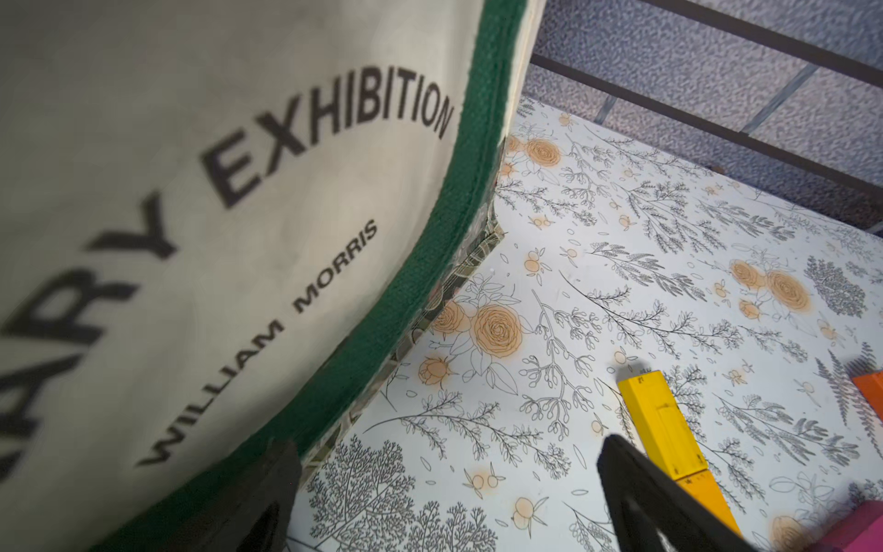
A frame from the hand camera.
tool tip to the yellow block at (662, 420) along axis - 8.1cm.
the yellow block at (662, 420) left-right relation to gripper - Right.
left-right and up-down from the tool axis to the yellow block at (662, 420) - Right by 14.4cm / down by 8.6cm.
